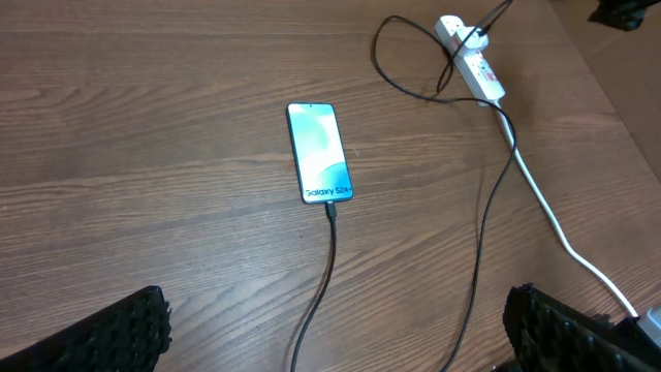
The TCP must translate sideways to align with the phone at pixel (324, 179), by 1 cm to the left.
For the fingertips to be even with the phone at pixel (324, 179), the arm must advance 36 cm.
